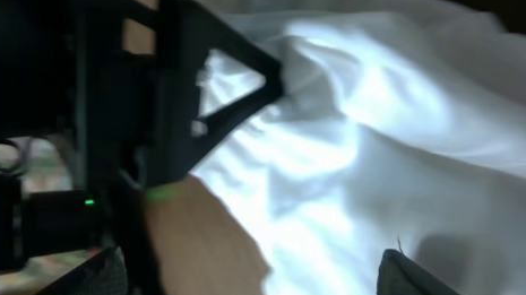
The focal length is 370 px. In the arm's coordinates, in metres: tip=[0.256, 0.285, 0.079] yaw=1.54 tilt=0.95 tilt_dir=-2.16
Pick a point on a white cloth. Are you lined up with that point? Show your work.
White cloth: at (430, 148)
Spot straight below the gripper: (405, 232)
Gap right in the image ≈ 0.011 m
Gap up in the image ≈ 0.034 m
Image right, in the arm's axes = (cos(yaw), sin(yaw)) = (cos(1.54), sin(1.54)) = (0.031, 1.000)
Image up, in the arm's axes = (-sin(yaw), cos(yaw)) = (-1.000, 0.031)
Move = gap right * image right + gap up * image up = 0.011 * (0.031, 1.000) + 0.034 * (-1.000, 0.031) = (-0.034, 0.012) m
Goal = tip + move = (0.256, 0.285) + (-0.034, 0.012) = (0.222, 0.297) m
Length of the move = sqrt((-0.034)^2 + 0.012^2) = 0.036 m
Lined up (within 0.02 m)? 0.036 >= 0.02, so no
